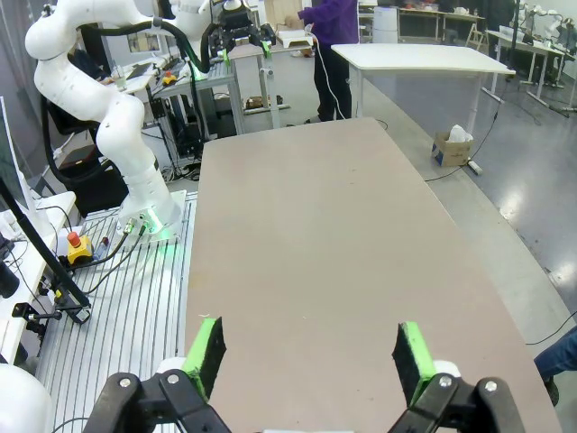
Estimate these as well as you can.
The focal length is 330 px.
> what depth is the spot at (x=451, y=191) at
Use cm.
212
> How distant is the spot at (x=271, y=415) from the spot at (x=215, y=218) (cm)?
48
> Pick the farther one: the spot at (x=414, y=142) or the spot at (x=271, y=415).
spot at (x=414, y=142)
> Tell me if the spot at (x=265, y=103) is beyond 100 cm from the camera. Reply YES or NO.
YES
> Tell me the distance from the viewpoint to the spot at (x=215, y=218). Use cm.
77
> What's the depth of the spot at (x=542, y=151) in this frame (cm)?
241
> i need the depth for the spot at (x=32, y=66)
Use cm.
272
